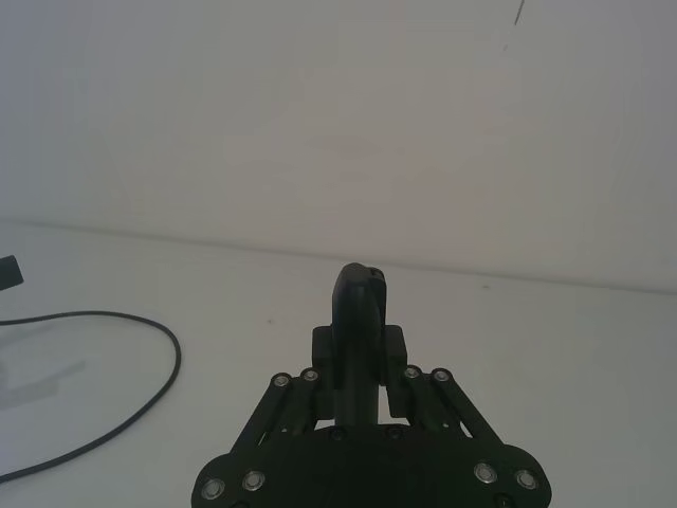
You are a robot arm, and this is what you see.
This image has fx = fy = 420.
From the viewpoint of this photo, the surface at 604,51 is 0.455 m away.
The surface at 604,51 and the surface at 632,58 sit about 0.031 m from each other.
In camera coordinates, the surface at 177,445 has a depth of 0.330 m.
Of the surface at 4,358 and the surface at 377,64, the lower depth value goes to the surface at 4,358.
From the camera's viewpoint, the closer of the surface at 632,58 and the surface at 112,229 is the surface at 632,58.
